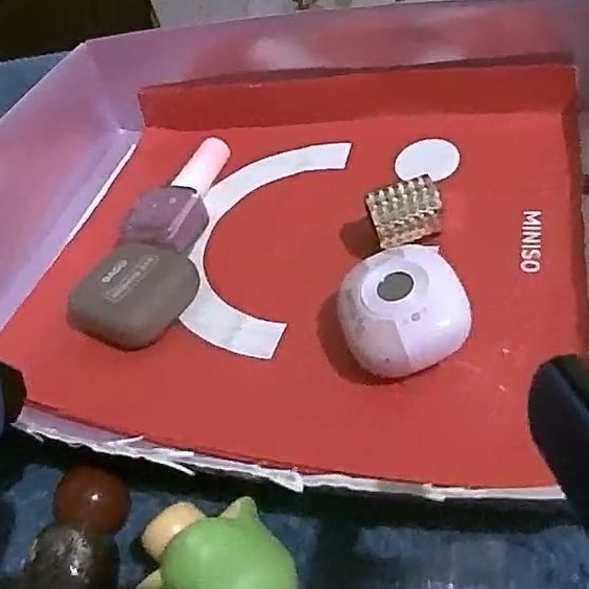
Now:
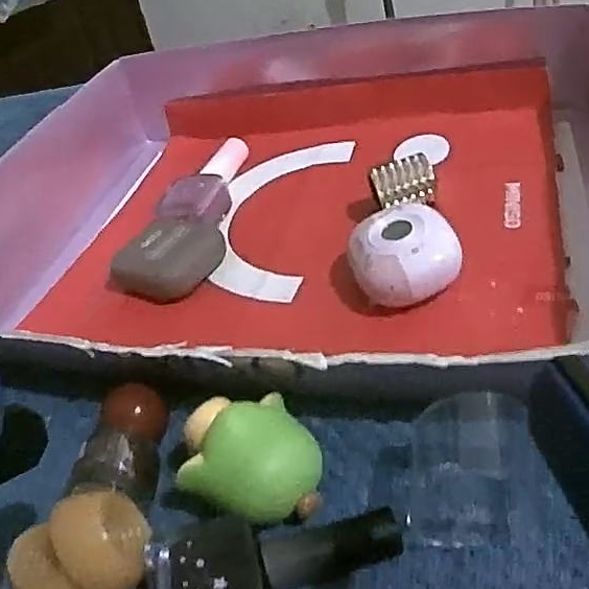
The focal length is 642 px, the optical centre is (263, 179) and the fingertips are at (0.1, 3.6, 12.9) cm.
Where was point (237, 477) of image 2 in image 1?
out of view
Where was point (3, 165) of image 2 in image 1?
out of view
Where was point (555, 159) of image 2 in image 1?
[581, 179]
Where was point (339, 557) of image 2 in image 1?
out of view
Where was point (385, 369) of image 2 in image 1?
[372, 494]
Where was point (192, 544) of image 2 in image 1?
out of view
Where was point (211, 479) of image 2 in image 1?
out of view
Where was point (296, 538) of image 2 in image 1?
out of view
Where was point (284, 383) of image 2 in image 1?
[256, 488]
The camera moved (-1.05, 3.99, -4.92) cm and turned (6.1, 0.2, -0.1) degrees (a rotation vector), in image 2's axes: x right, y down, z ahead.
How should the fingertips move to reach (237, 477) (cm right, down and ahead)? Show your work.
Match in image 1: out of view, so can't triangulate
Depth by eye: about 18.2 cm
Right of the camera: about -0.8 cm
Down from the camera: about 9.2 cm
Offset = (right, down, depth) - fingertips = (-0.8, 9.2, 18.2) - (0.1, 3.6, 12.9) = (-0.9, 5.6, 5.3) cm
Is that point where the fingertips would close? no
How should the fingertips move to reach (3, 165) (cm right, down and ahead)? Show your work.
Match in image 1: out of view, so can't triangulate
Depth by eye: about 33.8 cm
Right of the camera: about -14.5 cm
Down from the camera: about -0.8 cm
Offset = (right, down, depth) - fingertips = (-14.5, -0.8, 33.8) - (0.1, 3.6, 12.9) = (-14.6, -4.4, 20.9) cm
Is that point where the fingertips would close? no
